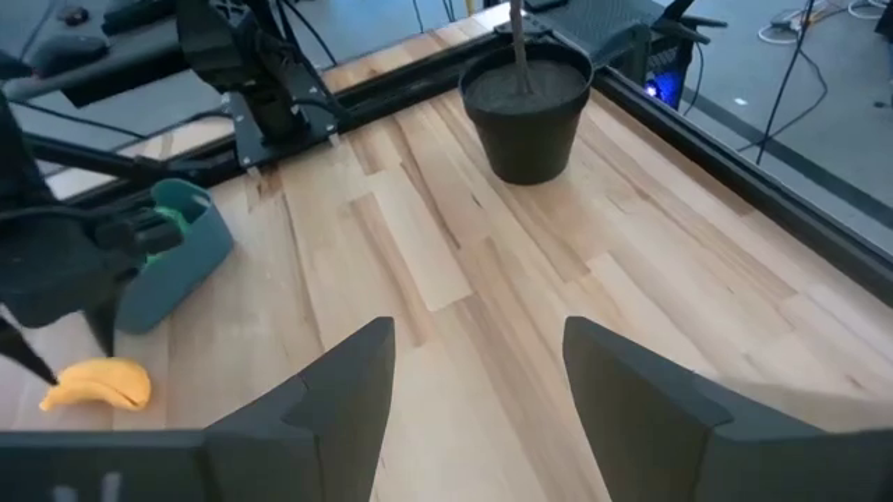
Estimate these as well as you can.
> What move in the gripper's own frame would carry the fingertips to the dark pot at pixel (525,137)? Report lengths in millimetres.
61 right / 12 up / 312 forward
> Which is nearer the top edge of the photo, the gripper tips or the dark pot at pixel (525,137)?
the dark pot at pixel (525,137)
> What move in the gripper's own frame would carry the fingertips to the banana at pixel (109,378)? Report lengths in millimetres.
284 left / 169 down / 212 forward
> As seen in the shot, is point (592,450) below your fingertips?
yes
